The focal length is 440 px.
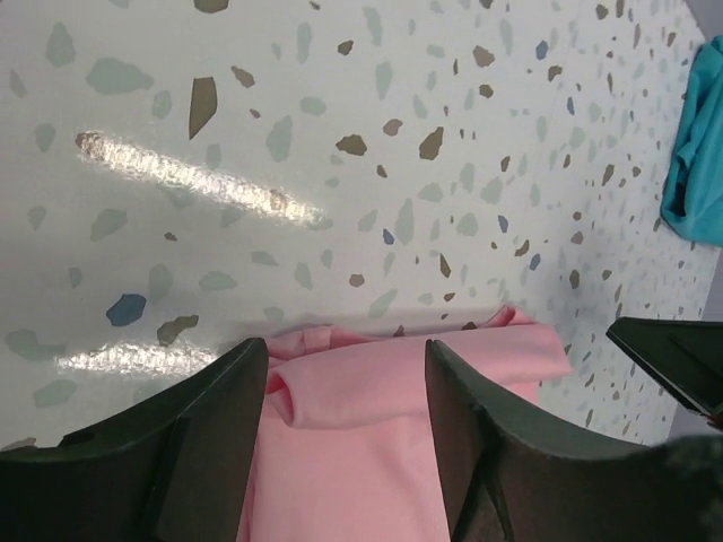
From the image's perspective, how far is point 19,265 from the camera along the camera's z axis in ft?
0.514

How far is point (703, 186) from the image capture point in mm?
488

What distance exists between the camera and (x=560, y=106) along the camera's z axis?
13.34 inches

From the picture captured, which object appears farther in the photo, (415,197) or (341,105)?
(415,197)

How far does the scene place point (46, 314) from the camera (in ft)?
0.539

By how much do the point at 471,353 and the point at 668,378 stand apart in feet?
0.485

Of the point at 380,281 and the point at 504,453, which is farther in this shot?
the point at 380,281

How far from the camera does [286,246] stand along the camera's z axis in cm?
22.0

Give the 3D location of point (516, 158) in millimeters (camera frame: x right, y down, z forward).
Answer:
(107, -84, 317)

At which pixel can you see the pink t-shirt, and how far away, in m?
[362, 451], 0.249 m

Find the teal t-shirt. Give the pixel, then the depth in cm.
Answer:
(704, 158), 47.2 cm

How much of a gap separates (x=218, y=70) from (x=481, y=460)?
0.596 feet

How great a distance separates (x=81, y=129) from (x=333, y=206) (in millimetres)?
114

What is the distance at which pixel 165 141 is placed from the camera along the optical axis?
0.585ft

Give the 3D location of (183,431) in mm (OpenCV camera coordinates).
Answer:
(-33, 28, 78)

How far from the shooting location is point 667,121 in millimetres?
458

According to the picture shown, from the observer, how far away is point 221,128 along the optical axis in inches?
7.51

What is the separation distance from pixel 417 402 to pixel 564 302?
22.9 cm
